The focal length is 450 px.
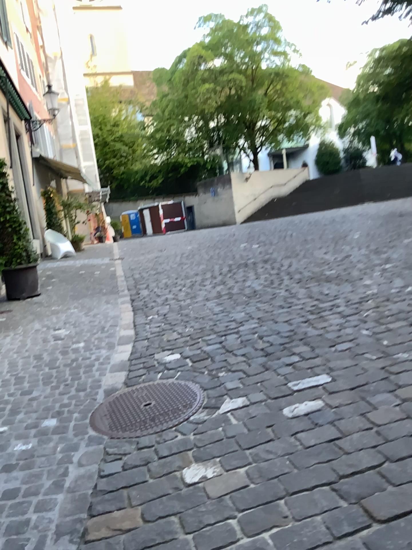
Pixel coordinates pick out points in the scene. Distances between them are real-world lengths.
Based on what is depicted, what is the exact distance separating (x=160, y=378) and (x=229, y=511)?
58.3 inches

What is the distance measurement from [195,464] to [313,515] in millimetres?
628

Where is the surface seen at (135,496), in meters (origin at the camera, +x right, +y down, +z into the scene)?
(-0.30, 0.99, 1.98)

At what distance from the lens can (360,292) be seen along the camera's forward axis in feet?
14.4

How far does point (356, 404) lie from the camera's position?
2.41m

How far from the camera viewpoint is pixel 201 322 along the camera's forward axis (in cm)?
430

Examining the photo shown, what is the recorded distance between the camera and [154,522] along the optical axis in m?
1.82

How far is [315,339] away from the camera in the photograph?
3398 mm

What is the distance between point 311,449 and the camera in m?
2.09

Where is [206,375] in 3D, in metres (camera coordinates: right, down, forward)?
(0.01, 0.73, 3.10)

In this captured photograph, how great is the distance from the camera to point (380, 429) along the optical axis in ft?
7.09

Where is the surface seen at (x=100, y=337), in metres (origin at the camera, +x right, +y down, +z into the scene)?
(-0.99, 0.65, 4.31)

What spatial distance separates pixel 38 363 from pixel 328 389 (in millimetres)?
2379

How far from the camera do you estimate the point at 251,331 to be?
3.84m

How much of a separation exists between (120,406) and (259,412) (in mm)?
909

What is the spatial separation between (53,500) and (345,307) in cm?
286

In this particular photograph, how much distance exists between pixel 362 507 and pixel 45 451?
162 centimetres

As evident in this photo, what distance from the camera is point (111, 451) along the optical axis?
2.36 meters
